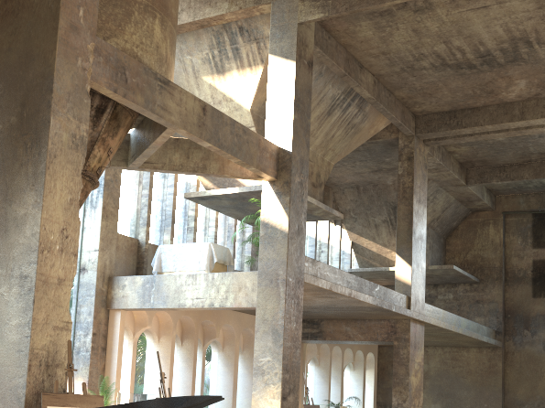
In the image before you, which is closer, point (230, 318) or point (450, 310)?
point (230, 318)

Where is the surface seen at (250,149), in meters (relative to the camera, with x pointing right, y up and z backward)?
(-0.40, 0.96, -14.53)

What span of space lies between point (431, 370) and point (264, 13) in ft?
57.0

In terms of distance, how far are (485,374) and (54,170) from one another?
76.2 feet

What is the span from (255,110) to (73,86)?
9041 millimetres

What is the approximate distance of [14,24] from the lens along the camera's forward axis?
9504 millimetres

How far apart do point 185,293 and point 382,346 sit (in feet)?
53.1

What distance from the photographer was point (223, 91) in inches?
709

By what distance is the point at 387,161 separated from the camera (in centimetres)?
2465

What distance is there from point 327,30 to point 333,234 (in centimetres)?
1178

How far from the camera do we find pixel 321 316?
21424 mm

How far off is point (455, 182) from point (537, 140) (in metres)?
3.31

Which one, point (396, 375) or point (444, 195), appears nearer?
point (396, 375)

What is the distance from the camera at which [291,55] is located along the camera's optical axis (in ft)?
52.1

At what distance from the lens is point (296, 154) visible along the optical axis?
1550 centimetres

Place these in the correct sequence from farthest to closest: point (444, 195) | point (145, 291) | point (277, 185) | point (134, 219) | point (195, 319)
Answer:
1. point (134, 219)
2. point (444, 195)
3. point (195, 319)
4. point (145, 291)
5. point (277, 185)

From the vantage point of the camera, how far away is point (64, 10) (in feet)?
30.2

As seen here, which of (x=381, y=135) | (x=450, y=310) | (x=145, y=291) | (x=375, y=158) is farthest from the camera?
(x=450, y=310)

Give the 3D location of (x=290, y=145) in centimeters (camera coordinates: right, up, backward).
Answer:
(33, 108, -1540)

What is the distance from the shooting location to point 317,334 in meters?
22.2

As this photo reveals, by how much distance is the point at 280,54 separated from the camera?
630 inches

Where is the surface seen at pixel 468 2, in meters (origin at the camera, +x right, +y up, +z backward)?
(3.73, 3.84, -16.25)

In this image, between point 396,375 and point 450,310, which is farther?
point 450,310
